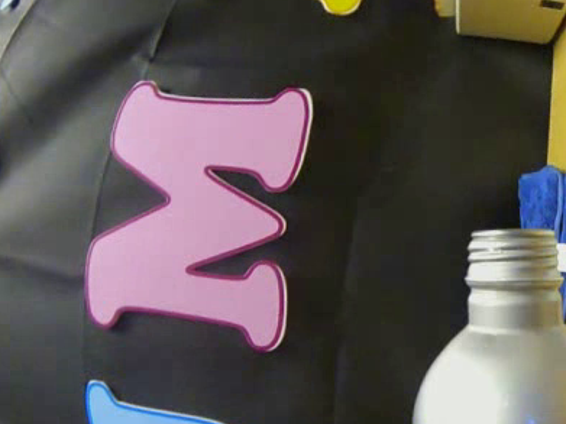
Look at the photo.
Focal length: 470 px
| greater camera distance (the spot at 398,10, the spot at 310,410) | The spot at 398,10. |
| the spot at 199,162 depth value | 60 centimetres. |
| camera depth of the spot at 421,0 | 63 centimetres. |
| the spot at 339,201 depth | 56 centimetres. |
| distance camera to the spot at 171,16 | 69 centimetres. |
